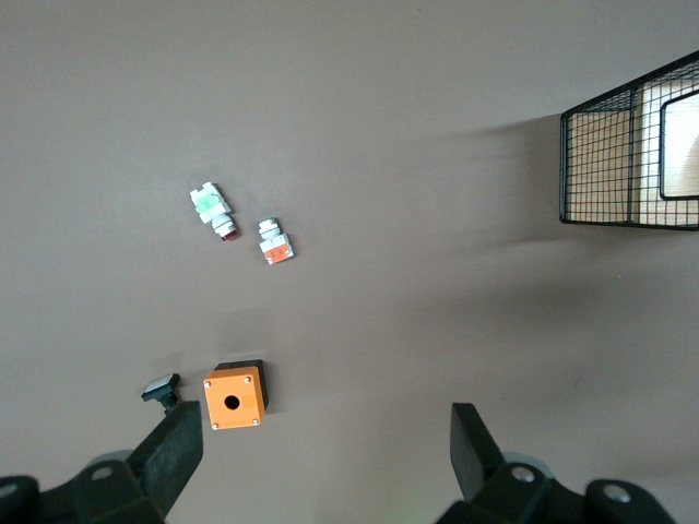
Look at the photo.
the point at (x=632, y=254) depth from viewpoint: 24.7 inches
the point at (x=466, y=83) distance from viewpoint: 23.5 inches
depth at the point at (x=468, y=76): 23.4 inches
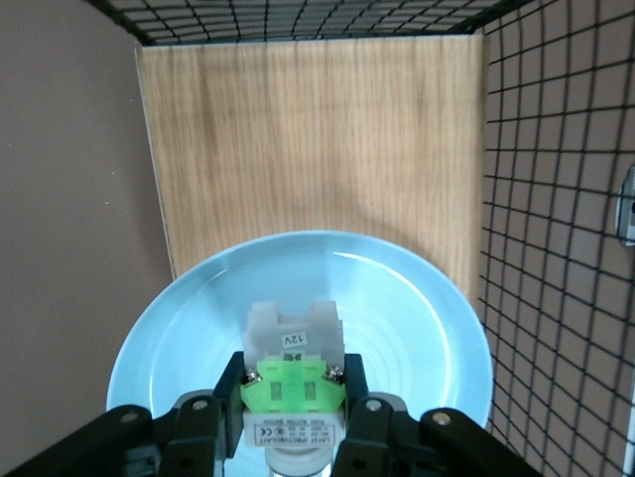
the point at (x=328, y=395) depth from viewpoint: 5.4 inches
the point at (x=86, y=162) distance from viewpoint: 12.0 inches
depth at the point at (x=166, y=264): 13.1 inches
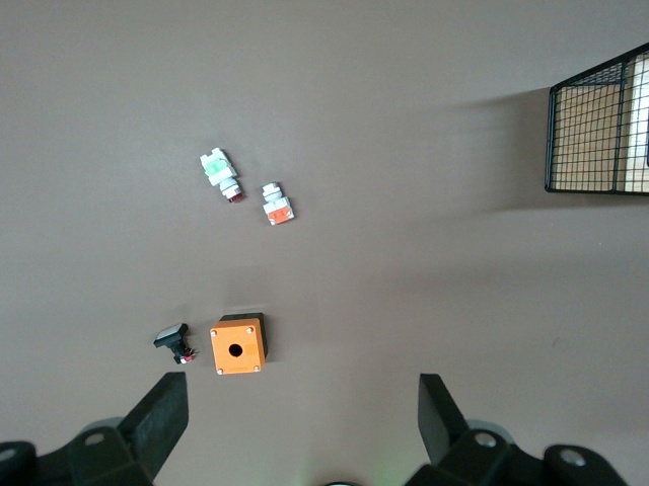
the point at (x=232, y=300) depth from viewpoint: 26.1 inches
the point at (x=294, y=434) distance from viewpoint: 27.6 inches
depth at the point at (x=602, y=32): 22.5 inches
